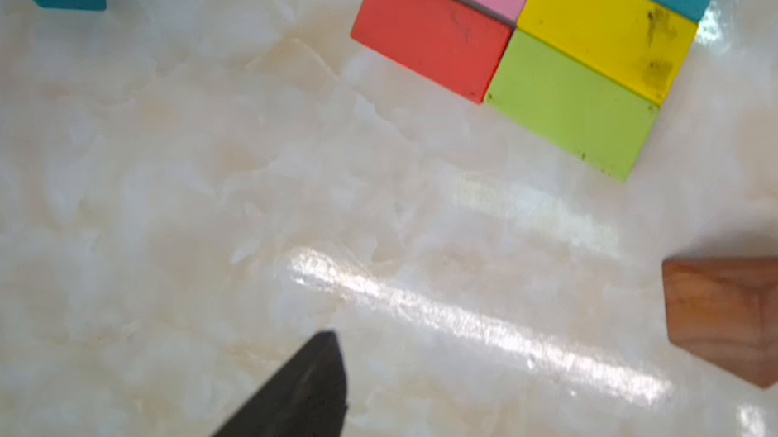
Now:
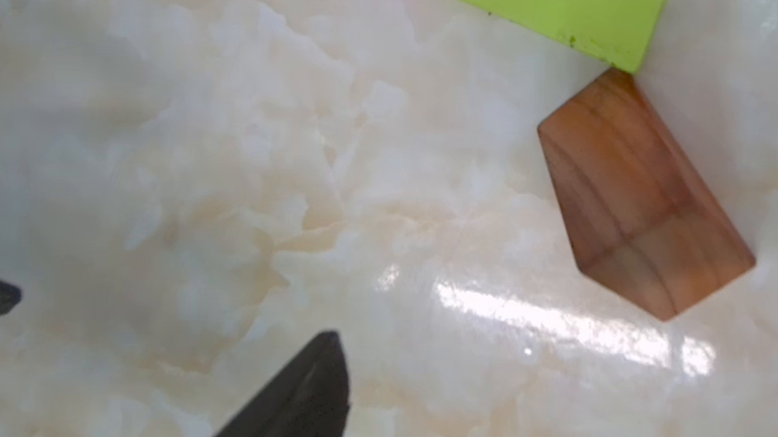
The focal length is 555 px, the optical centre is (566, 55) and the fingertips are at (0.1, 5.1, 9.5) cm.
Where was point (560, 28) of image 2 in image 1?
[576, 146]
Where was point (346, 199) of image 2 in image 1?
[407, 242]
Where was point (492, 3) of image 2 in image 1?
[530, 123]
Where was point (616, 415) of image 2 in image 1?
[590, 415]
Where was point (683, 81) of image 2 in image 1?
[656, 186]
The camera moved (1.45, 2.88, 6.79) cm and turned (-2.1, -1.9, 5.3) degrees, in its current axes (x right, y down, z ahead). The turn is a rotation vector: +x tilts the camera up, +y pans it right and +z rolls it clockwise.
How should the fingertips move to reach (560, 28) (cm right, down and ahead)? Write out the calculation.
In image 1: (576, 146)
Lens distortion: small, but non-square pixels can throw off triangulation
Depth by eye ~ 13.6 cm
Right of the camera = (x - centre x) * depth / focal length = (560 - 566) * 13.6 / 555 = -0.1 cm
Down from the camera = (y - centre y) * depth / focal length = (28 - 55) * 13.6 / 555 = -0.7 cm
From the fingertips = (right, down, depth) - fingertips = (-0.1, -0.7, 13.6) - (0.1, 5.1, 9.5) = (-0.2, -5.8, 4.1) cm
Between the fingers? no
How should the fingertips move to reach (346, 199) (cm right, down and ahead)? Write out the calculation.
In image 1: (407, 242)
Lens distortion: small
Corrected for the turn = (407, 242) rotated by (2.1, 1.9, -5.3) degrees = (445, 231)
Disparity in x = 445 - 346 = 99 px
Pixels from centre = 445 - 566 = -121 px
Depth = (focal length * move right - pixels from centre * move ahead) / disparity = (555 * 1.45 - (-121) * 6.79) / 99 = (804.75 - (-821.59)) / 99 = 1626.34 / 99 = 16.4 cm
Right of the camera ~ -6.5 cm
Down from the camera ~ 4.0 cm
From the fingertips = (right, down, depth) - fingertips = (-6.5, 4.0, 16.4) - (0.1, 5.1, 9.5) = (-6.6, -1.1, 6.9) cm
Between the fingers? no
